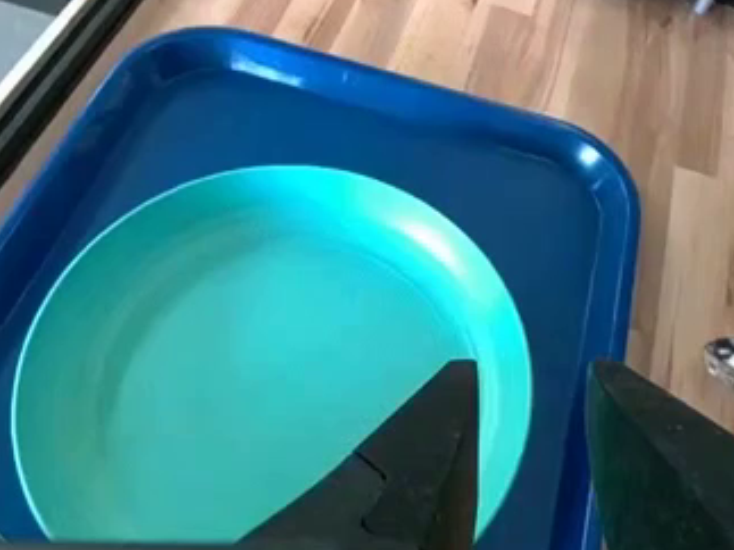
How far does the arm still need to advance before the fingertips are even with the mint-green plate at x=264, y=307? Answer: 29 cm
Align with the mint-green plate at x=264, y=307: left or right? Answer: left
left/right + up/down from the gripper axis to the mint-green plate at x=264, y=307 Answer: left by 13 cm; down by 11 cm
